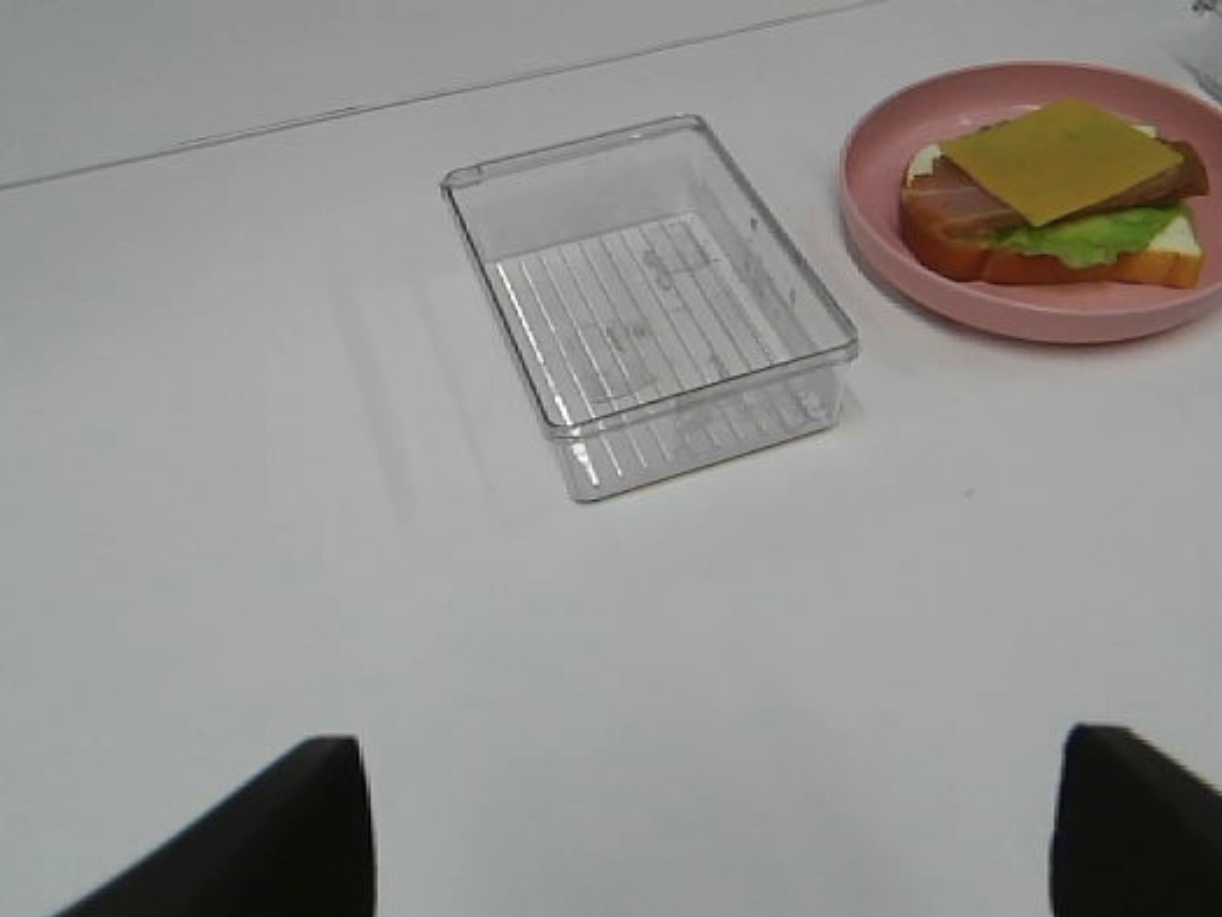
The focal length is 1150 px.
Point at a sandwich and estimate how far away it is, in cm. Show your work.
Pixel: (1064, 192)
Edge pixels: (901, 189), (1202, 193)
Span in the image = sqrt((1202 - 901)^2 + (193 - 189)^2) = 301 px
True span ≈ 14.2 cm
Distance from the camera = focal length * true span / span in the image = 1150 * 14.2 / 301 = 54.3 cm
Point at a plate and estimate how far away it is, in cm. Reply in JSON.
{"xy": [954, 103], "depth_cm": 63.2}
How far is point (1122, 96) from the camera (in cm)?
61.8
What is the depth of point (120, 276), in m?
0.580
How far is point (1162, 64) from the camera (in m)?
0.689
